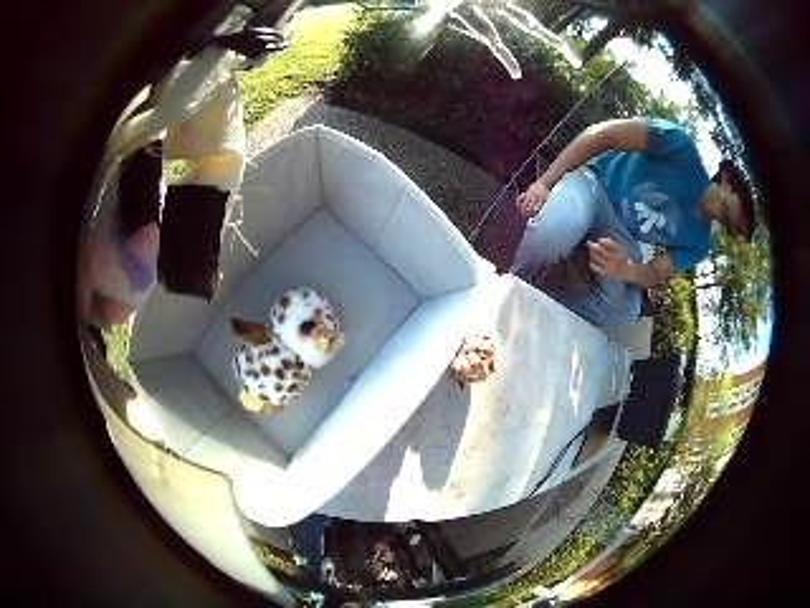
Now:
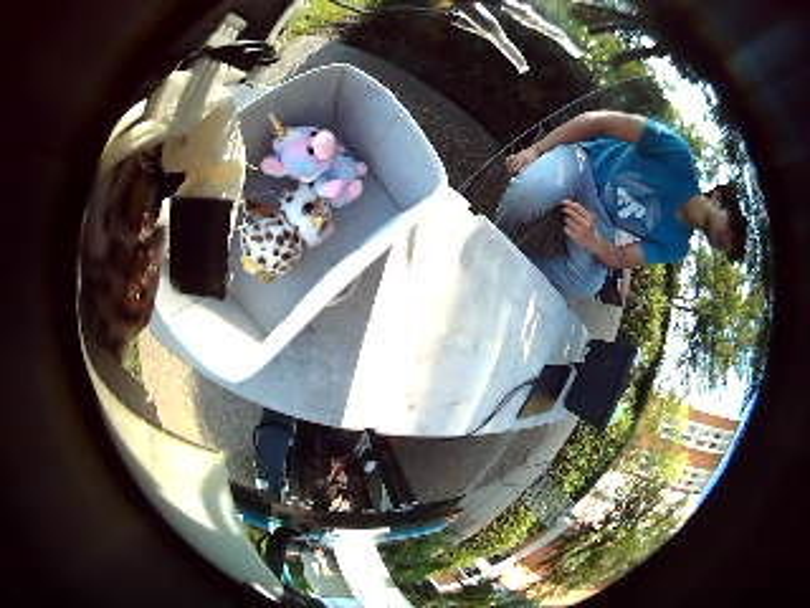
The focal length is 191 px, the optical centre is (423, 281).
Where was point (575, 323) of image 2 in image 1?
[618, 352]
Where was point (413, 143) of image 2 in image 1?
[429, 222]
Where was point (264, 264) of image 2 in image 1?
[267, 401]
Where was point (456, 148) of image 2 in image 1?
[457, 194]
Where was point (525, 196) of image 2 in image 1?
[546, 239]
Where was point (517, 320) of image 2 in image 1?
[564, 377]
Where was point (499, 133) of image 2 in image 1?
[497, 169]
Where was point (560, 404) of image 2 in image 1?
[613, 435]
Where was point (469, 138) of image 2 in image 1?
[468, 181]
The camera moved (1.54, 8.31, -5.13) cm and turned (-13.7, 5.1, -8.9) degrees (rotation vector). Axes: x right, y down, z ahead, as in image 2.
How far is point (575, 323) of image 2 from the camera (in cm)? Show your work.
Match in image 1: (618, 352)
Lens distortion: too large to triangulate
Estimated depth ≈ 74.7 cm
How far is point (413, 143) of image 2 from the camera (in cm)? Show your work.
Match in image 1: (429, 222)
Lens distortion: too large to triangulate
Estimated depth ≈ 20.5 cm
